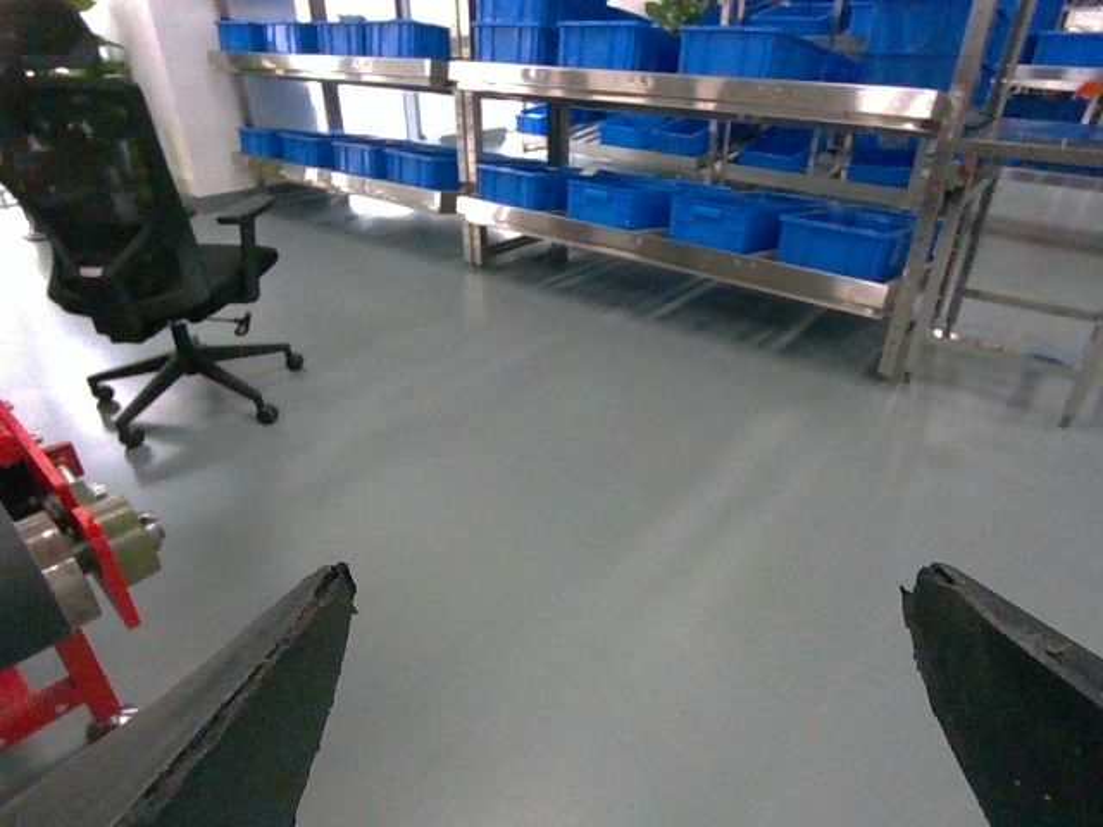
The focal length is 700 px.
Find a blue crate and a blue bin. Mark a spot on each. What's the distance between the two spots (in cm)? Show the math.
Blue crate: pixel (859, 242), depth ~ 214.9 cm
Blue bin: pixel (500, 42), depth ~ 267.3 cm
Offset in the image plane ~ 148.3 cm
Depth offset = 267.3 - 214.9 = 52.4 cm
Total distance = sqrt(offset in the image plane**2 + depth offset**2) = sqrt(148.3**2 + 52.4**2) = 157.3 cm
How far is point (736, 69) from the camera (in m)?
2.203
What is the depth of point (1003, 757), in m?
0.082
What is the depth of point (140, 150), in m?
1.638
